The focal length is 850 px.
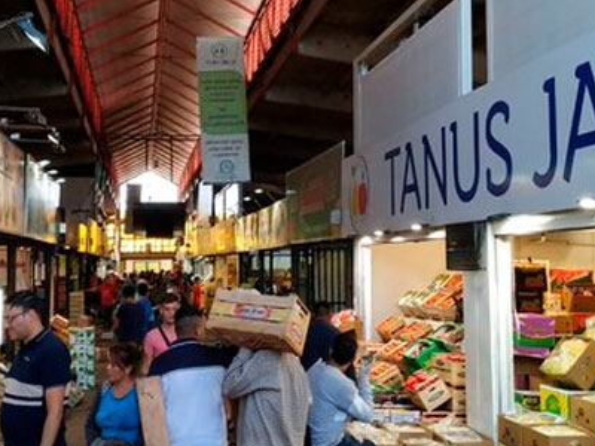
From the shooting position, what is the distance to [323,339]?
6.91 metres

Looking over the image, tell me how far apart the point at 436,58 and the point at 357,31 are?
6.40 meters

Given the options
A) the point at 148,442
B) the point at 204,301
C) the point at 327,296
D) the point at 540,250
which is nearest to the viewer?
the point at 148,442

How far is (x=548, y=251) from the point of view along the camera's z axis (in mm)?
11621

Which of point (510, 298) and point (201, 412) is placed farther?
point (510, 298)

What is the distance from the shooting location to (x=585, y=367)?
699 centimetres

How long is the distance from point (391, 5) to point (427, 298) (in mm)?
4695

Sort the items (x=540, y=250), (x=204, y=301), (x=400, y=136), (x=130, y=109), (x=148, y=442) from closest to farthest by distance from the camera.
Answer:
(x=148, y=442), (x=400, y=136), (x=540, y=250), (x=204, y=301), (x=130, y=109)

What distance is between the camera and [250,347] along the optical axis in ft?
17.2

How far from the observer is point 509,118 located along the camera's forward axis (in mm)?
6393

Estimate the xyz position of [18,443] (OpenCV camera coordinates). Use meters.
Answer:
(-1.61, 1.28, 4.88)

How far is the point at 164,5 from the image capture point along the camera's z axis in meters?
19.4

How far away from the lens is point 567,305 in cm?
946

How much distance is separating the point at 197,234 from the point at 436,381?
29969 millimetres

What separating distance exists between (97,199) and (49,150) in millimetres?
2823

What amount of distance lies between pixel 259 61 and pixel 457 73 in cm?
1079

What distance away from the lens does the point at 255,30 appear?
62.8 ft

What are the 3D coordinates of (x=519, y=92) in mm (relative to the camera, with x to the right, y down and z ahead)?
(1609, -946, 6205)

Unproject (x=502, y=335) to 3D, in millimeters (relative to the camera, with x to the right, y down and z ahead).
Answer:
(1687, 926, 7147)

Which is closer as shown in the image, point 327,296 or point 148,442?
point 148,442

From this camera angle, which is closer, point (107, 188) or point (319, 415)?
point (319, 415)

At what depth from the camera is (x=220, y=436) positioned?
16.9 ft

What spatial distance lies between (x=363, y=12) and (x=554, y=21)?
24.8 feet
